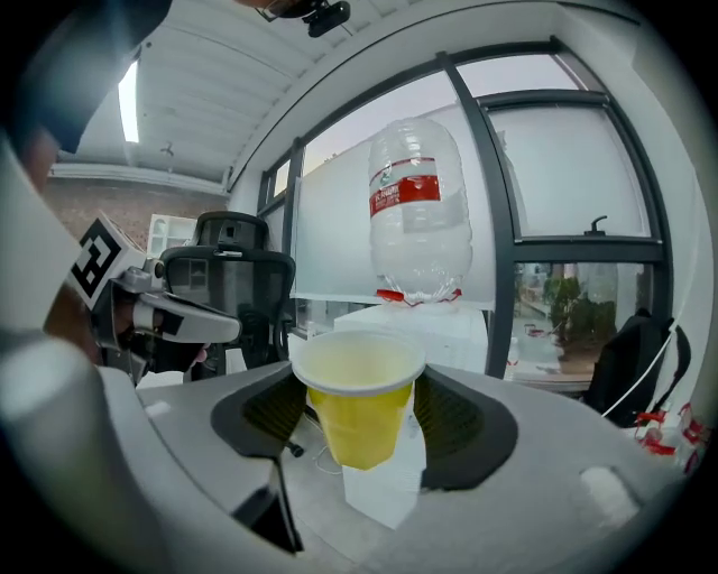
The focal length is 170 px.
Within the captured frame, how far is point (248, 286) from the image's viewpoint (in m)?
0.59

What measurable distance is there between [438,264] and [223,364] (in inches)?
29.62

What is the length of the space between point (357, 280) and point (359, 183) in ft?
2.27

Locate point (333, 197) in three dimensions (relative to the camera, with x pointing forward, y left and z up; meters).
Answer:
(1.251, 0.200, 0.692)

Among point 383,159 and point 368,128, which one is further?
point 368,128

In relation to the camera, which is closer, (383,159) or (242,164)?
(383,159)

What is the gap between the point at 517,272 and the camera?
53.9 cm

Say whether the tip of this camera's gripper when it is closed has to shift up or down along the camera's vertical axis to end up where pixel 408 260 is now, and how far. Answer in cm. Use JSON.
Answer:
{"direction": "up", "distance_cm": 10.0}

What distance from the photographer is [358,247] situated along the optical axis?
1.11 meters

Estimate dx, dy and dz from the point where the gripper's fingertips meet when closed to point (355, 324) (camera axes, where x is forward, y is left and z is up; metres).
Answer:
(0.208, 0.000, -0.022)

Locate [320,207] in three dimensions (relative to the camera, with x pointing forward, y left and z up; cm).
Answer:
(135.5, 33.0, 65.9)

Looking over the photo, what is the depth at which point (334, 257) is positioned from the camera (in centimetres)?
125.3

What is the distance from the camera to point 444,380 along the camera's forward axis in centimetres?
6.0

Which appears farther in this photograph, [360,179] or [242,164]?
[242,164]

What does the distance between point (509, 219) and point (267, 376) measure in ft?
2.79

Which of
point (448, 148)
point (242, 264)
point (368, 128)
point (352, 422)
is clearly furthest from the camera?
point (368, 128)

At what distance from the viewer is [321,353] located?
91mm

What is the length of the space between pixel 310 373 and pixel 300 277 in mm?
1575

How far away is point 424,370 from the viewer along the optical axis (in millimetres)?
72

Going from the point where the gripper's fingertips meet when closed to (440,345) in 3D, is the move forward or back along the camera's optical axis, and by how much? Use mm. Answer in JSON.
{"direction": "forward", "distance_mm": 117}

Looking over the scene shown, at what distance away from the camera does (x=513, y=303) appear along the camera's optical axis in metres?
0.53

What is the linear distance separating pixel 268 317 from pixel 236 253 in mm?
307

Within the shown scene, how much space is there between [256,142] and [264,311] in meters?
2.30

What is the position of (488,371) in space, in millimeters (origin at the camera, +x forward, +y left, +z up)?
(584, -561, -376)

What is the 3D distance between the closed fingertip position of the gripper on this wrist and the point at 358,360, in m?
0.02

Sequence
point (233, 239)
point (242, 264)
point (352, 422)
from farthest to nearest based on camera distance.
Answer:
point (242, 264)
point (233, 239)
point (352, 422)

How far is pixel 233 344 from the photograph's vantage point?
52.0 centimetres
